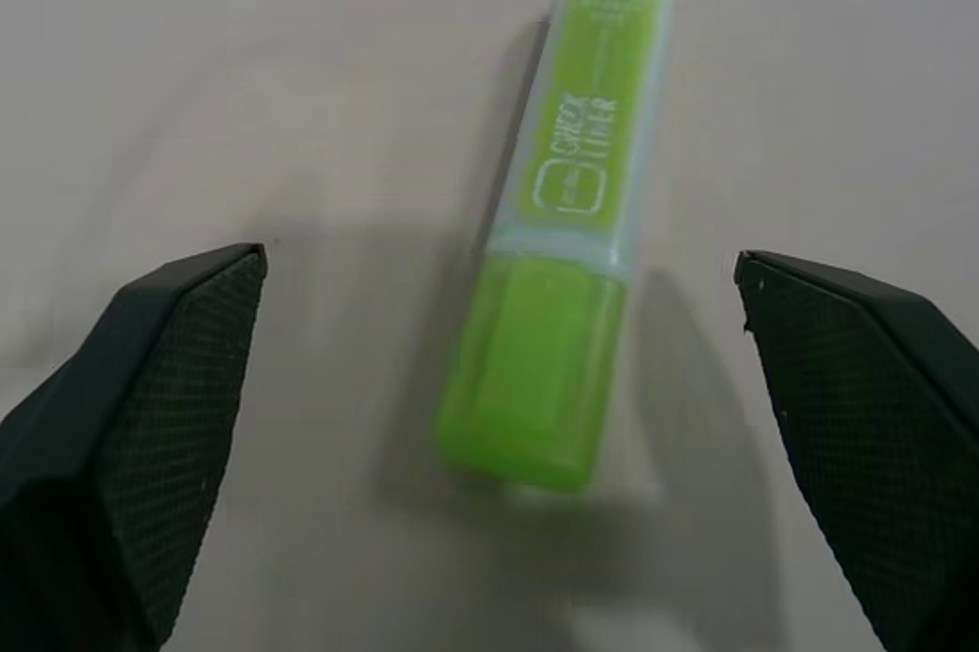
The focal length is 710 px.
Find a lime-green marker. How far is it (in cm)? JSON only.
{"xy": [525, 399], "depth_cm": 9.4}
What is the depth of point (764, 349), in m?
0.093
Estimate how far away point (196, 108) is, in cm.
14.8
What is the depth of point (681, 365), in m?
0.111
